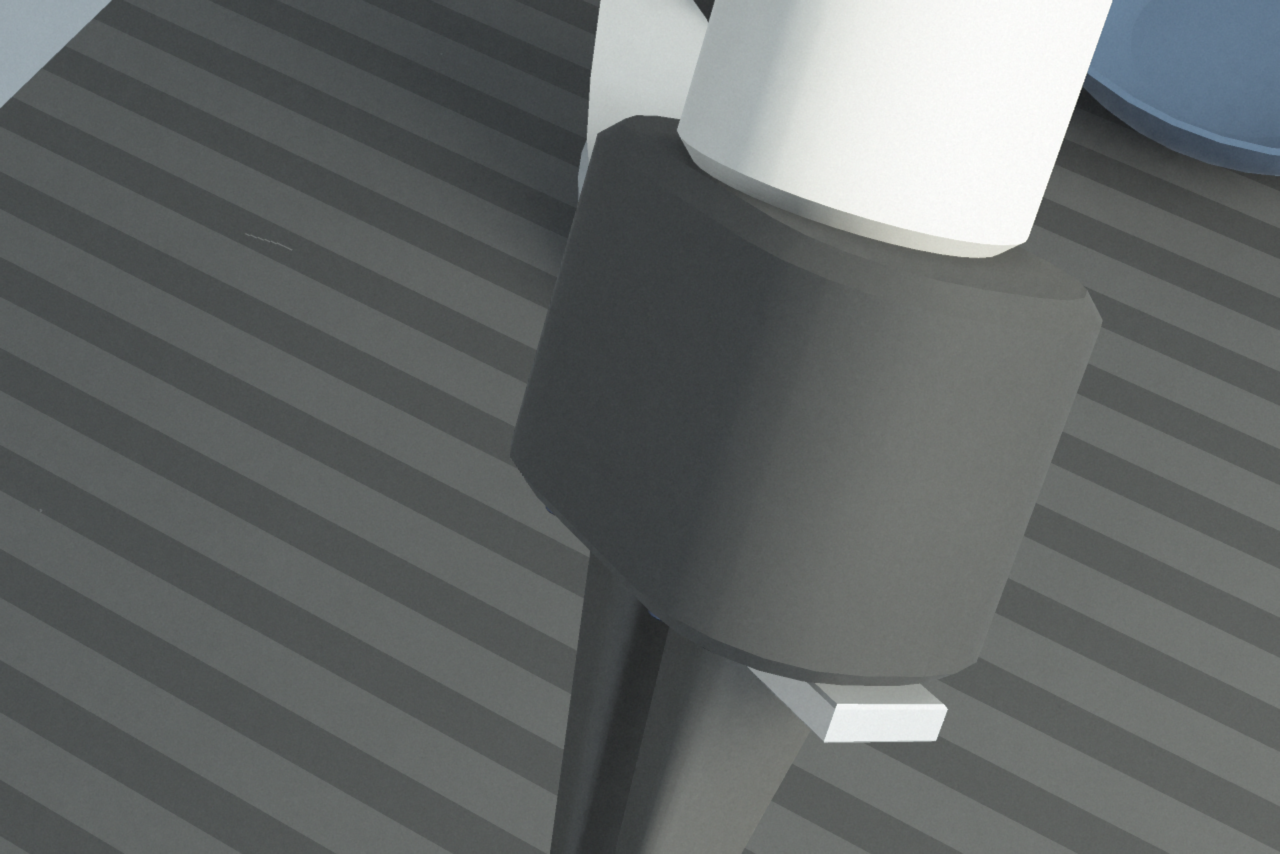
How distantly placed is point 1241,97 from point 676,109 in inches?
10.02

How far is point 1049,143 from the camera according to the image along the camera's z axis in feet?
0.889

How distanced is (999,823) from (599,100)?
0.766 ft

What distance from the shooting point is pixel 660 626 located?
1.023ft

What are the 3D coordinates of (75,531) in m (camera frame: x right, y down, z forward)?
(-0.171, 0.032, 0.600)

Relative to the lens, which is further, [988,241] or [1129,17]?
[1129,17]

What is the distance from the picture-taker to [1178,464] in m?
0.625

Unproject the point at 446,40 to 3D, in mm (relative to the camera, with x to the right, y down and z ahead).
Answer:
(-70, -141, 720)

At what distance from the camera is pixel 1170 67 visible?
0.717 metres

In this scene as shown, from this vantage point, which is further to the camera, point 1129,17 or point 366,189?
point 1129,17

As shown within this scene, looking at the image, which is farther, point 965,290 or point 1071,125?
point 1071,125

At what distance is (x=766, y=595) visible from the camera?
0.861 feet

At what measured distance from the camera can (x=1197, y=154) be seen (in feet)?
2.148

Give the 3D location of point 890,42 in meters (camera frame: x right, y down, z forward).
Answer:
(0.032, -0.050, 0.255)

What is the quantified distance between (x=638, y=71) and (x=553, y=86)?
155 mm

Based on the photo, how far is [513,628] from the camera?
58.6 centimetres

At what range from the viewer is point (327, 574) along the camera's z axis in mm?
594

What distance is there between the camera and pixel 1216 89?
0.711m

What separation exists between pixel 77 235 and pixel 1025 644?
33.8 cm

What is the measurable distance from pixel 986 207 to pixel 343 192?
1.445ft

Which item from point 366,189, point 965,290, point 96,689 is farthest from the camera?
point 366,189

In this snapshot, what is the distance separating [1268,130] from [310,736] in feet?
1.297

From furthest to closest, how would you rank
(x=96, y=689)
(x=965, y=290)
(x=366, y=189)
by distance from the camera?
1. (x=366, y=189)
2. (x=96, y=689)
3. (x=965, y=290)
